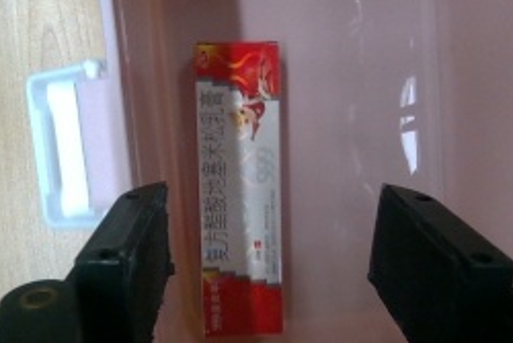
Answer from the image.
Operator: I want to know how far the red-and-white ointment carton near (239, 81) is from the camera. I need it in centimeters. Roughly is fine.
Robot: 21 cm
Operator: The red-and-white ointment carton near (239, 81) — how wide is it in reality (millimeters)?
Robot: 38 mm
